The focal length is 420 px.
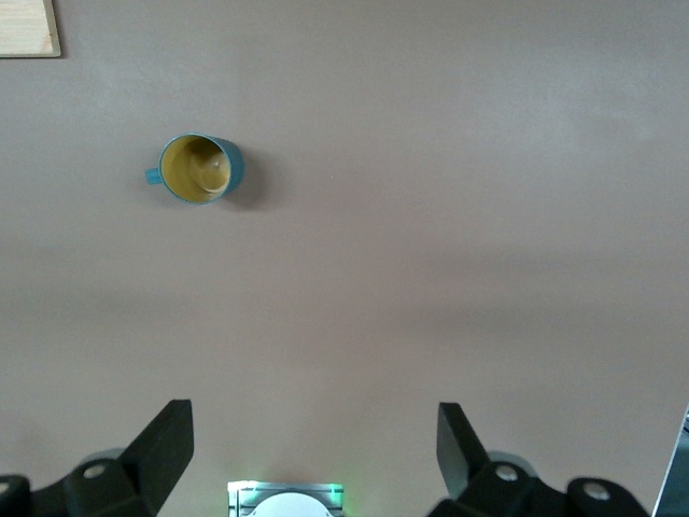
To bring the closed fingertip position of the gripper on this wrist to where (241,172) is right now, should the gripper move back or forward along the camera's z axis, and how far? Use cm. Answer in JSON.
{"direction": "forward", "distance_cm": 39.9}

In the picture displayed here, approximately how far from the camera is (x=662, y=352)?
67.8cm

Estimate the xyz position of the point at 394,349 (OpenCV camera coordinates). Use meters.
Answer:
(0.074, 0.140, 0.655)

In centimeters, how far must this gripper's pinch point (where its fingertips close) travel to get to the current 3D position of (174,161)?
44.0

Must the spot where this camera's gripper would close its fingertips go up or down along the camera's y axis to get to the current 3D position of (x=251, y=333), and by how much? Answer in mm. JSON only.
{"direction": "down", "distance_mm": 52}

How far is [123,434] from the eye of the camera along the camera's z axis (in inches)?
26.59

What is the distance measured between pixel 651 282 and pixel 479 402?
1.076ft

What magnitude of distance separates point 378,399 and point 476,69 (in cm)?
51.0

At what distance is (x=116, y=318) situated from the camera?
621 mm

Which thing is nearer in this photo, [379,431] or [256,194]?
[256,194]

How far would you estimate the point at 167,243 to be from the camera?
0.59 metres

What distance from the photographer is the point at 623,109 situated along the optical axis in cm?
57.1

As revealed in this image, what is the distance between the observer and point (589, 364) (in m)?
0.68

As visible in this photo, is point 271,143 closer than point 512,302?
Yes

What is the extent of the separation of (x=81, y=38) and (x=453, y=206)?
533 millimetres

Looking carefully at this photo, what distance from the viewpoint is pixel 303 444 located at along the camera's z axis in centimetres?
69.5

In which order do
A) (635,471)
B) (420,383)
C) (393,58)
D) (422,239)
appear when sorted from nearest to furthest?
(393,58)
(422,239)
(420,383)
(635,471)

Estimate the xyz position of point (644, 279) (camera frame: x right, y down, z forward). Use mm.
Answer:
(462, 30, 641)

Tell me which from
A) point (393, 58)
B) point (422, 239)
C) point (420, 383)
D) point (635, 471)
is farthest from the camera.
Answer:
point (635, 471)

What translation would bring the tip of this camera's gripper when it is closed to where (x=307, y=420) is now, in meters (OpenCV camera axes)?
(-0.055, 0.204, 0.519)

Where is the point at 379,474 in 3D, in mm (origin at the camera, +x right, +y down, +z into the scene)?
(56, 372, 719)

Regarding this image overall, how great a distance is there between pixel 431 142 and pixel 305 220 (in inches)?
8.08

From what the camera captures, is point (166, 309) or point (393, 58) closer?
point (393, 58)

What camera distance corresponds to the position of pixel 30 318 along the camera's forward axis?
24.18 inches

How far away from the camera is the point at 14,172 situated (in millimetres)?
558

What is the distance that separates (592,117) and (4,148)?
0.80 meters

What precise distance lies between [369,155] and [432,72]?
0.441ft
